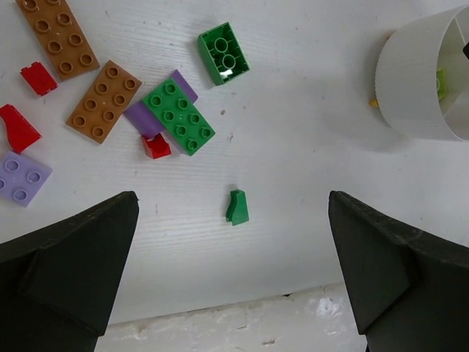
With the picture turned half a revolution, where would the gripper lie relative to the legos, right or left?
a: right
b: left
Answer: b: left
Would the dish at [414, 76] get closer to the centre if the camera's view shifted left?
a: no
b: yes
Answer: a: no
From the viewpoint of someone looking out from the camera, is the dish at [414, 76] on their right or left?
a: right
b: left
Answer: a: right
